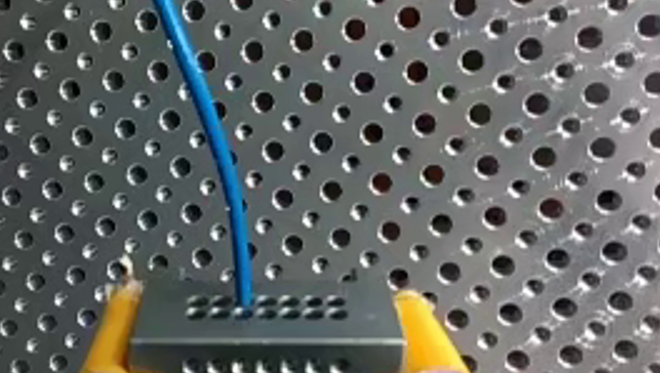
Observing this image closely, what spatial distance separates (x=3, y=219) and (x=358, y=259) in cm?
15.9

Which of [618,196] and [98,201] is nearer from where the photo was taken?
[618,196]

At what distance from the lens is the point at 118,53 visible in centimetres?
30.1

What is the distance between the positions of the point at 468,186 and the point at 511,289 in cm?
4.5

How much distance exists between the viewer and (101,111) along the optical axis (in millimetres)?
310

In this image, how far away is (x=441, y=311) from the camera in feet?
1.015

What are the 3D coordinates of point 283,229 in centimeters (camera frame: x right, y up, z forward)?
(-1.9, -1.8, 30.9)

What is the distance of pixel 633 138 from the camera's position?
0.286 meters

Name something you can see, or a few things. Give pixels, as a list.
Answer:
- dark grey connector (266, 349)
- blue cable (206, 98)

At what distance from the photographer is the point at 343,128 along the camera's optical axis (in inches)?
11.71

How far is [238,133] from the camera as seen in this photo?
30.4 centimetres

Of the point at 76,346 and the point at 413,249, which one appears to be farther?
the point at 76,346

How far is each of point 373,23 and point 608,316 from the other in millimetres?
144

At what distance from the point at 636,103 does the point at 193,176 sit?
0.169 m

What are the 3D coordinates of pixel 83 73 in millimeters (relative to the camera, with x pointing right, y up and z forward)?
(-102, 47, 304)

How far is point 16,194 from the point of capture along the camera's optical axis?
32.5 cm

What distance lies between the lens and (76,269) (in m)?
0.328
